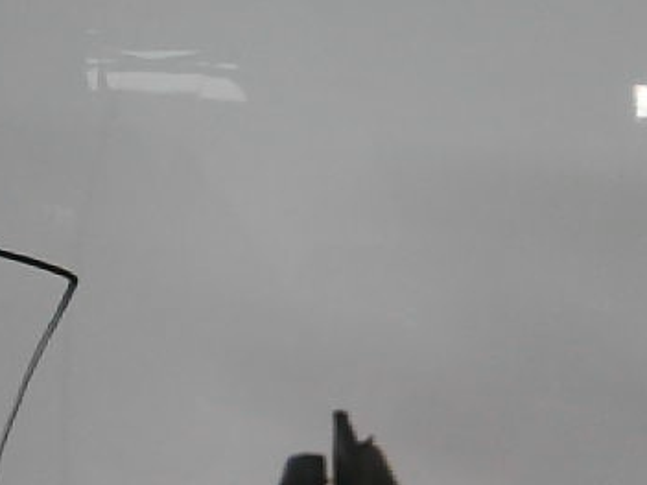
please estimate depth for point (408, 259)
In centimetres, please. 33.9 cm
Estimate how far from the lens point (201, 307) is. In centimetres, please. 37.9 cm
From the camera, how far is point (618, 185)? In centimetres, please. 30.5 cm
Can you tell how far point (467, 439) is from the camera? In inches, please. 13.3 in
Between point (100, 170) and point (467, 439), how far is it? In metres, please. 0.192 m
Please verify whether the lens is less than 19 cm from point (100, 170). no
